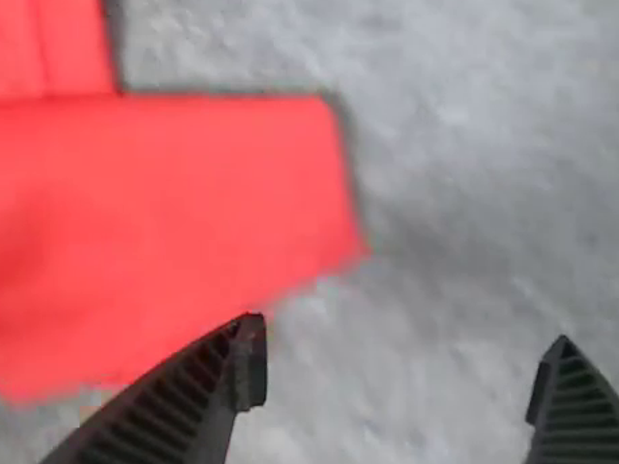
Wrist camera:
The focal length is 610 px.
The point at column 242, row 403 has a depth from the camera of 12.3 centimeters.
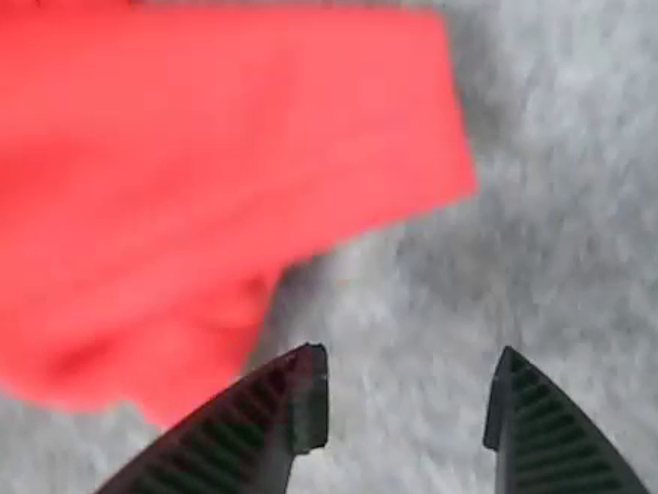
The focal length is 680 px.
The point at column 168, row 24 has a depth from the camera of 14.5 centimeters.
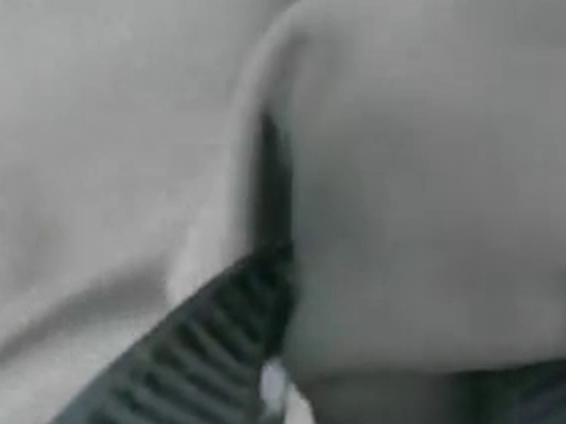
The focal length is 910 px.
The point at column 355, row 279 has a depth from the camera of 12.0 centimeters.
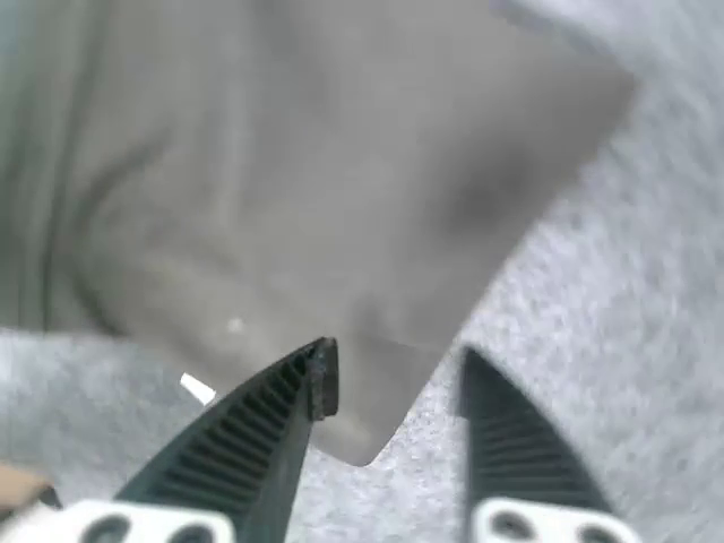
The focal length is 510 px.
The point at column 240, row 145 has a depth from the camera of 18.8 centimeters.
